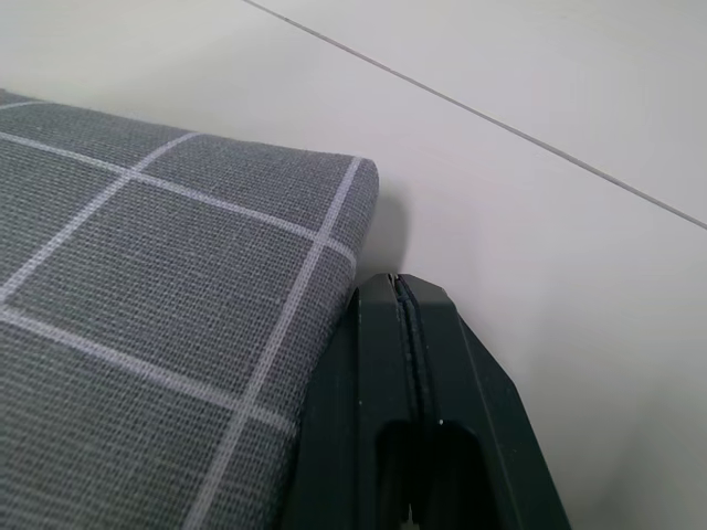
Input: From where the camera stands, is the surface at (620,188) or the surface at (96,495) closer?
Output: The surface at (96,495).
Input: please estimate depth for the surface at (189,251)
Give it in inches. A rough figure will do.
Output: Its depth is about 3 inches.
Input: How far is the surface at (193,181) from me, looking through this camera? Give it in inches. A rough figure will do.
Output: 4 inches or so.
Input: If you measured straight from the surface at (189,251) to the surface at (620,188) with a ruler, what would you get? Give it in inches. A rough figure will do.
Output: 5 inches or so.
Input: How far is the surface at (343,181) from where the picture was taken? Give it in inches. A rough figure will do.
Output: 4 inches.
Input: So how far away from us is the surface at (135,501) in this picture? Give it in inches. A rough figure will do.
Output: Its depth is about 2 inches.
